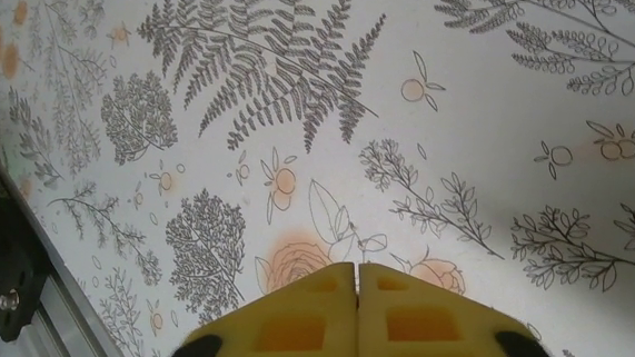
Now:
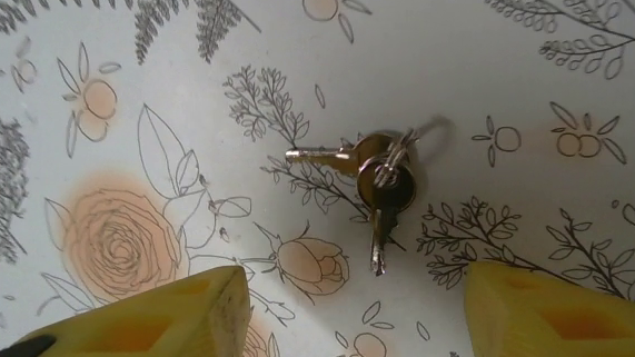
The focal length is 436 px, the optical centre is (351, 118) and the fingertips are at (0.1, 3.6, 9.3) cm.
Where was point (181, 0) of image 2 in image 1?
[329, 108]
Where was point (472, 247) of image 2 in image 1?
[556, 248]
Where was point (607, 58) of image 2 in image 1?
[620, 80]
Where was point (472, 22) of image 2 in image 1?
[513, 79]
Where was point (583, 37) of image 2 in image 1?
[596, 70]
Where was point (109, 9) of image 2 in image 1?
[288, 122]
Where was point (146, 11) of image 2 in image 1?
[309, 119]
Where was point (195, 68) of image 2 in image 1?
[341, 149]
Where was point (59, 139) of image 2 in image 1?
[262, 213]
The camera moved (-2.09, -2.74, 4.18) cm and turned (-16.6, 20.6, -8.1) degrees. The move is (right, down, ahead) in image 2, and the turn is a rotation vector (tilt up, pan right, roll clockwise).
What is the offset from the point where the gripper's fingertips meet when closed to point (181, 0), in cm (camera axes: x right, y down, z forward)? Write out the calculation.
In image 1: (329, 108)
Lens distortion: small
Corrected for the turn = (329, 108) rotated by (16.6, -20.6, 8.1) degrees = (167, -47)
Shift in y = -47 − 0 = -47 px
Pixels from centre = -47 − 118 = -165 px
Depth = (focal length × move down − pixels from centre × move ahead) ÷ shift = (436 × (-2.74) − (-165) × 4.18) ÷ (-47) = (-1194.64 − (-689.7)) ÷ (-47) = -504.94 ÷ (-47) = 10.7 cm
Right of the camera = (x − centre x) × depth ÷ focal length = (181 − 351) × 10.7 ÷ 436 = -4.2 cm
Down from the camera = (y − centre y) × depth ÷ focal length = (0 − 118) × 10.7 ÷ 436 = -2.9 cm
Offset = (right, down, depth) − fingertips = (-4.2, -2.9, 10.7) − (0.1, 3.6, 9.3) = (-4.3, -6.5, 1.4) cm
Between the fingers? no
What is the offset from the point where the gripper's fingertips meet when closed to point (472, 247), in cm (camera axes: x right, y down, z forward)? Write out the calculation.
In image 1: (556, 248)
Lens distortion: small
Corrected for the turn = (556, 248) rotated by (16.6, -20.6, 8.1) degrees = (372, 125)
Shift in y = 125 − 247 = -122 px
Pixels from centre = 125 − 118 = 7 px
Depth = (focal length × move down − pixels from centre × move ahead) ÷ shift = (436 × (-2.74) − 7 × 4.18) ÷ (-122) = (-1194.64 − 29.26) ÷ (-122) = -1223.9 ÷ (-122) = 10.0 cm
Right of the camera = (x − centre x) × depth ÷ focal length = (472 − 351) × 10.0 ÷ 436 = 2.8 cm
Down from the camera = (y − centre y) × depth ÷ focal length = (247 − 118) × 10.0 ÷ 436 = 3.0 cm
Offset = (right, down, depth) − fingertips = (2.8, 3.0, 10.0) − (0.1, 3.6, 9.3) = (2.7, -0.6, 0.7) cm
Between the fingers? maybe
